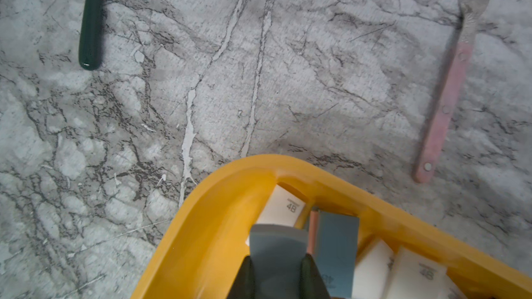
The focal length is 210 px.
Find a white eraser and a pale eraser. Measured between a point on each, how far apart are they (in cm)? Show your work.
White eraser: pixel (415, 285), depth: about 12.6 cm
Pale eraser: pixel (282, 210), depth: about 15.2 cm
Difference in the image plane: about 8.5 cm
Depth difference = 15.2 - 12.6 = 2.6 cm
Total distance = sqrt(difference in the image plane^2 + depth difference^2) = sqrt(8.5^2 + 2.6^2) = 8.9 cm
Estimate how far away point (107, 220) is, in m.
0.17
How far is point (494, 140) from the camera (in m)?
0.17
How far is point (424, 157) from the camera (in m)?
0.17
